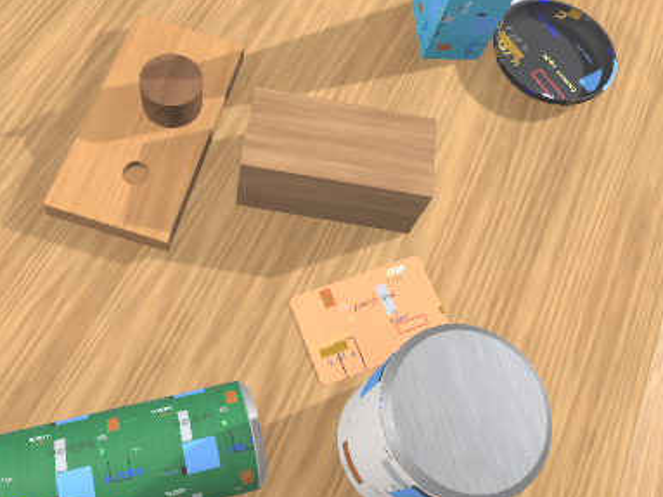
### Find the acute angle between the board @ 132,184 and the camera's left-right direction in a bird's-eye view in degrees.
around 76°

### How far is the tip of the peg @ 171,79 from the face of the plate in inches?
around 1.0 inches

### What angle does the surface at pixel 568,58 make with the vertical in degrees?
around 90°

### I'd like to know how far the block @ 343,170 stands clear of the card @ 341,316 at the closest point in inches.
around 0.6 inches

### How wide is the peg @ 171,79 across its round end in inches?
around 1.5 inches

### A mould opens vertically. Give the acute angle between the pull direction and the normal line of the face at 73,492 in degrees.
around 21°

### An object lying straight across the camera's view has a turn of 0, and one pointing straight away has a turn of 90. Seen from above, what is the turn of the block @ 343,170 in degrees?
around 6°

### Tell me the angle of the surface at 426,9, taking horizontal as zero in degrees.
around 90°

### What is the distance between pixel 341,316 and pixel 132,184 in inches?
around 5.8 inches

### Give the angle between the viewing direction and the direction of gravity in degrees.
around 24°

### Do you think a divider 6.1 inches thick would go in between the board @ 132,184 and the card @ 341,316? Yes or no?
no

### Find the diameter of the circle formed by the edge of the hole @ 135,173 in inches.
around 0.6 inches

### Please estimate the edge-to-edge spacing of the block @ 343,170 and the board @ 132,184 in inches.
around 0.8 inches

